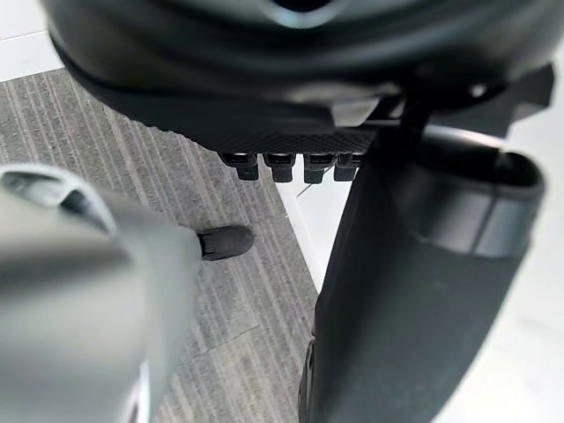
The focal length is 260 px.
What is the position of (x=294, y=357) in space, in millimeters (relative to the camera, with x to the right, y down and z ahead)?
(-1, 297, 585)

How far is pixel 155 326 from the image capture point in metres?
0.144

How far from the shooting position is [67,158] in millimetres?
523

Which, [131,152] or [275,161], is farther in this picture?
[131,152]

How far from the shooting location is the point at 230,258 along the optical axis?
57.1cm

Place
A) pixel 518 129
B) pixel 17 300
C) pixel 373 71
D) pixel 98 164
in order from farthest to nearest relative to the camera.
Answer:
pixel 98 164, pixel 518 129, pixel 17 300, pixel 373 71

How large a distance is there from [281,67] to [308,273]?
1.906 ft

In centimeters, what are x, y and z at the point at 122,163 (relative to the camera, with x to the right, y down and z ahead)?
(-35.6, -12.5, 54.1)

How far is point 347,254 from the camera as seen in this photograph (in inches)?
2.13

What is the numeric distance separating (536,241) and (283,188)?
0.451 meters

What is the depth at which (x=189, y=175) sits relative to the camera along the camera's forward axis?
563 millimetres

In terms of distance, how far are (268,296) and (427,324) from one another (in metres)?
0.559

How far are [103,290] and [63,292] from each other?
0.63 inches

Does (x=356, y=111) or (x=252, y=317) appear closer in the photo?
(x=356, y=111)

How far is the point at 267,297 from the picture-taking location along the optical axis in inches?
22.88

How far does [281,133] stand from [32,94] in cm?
73.8

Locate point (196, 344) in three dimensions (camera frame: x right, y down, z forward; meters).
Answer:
(-0.203, 0.248, 0.542)

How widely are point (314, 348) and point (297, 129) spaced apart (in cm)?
5.4

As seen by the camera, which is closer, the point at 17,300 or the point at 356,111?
the point at 356,111

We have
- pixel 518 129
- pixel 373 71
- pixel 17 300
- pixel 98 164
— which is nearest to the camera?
pixel 373 71

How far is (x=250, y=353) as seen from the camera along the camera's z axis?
564 millimetres

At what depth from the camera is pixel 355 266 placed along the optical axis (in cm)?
5.2

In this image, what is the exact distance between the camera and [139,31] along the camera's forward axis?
41 mm
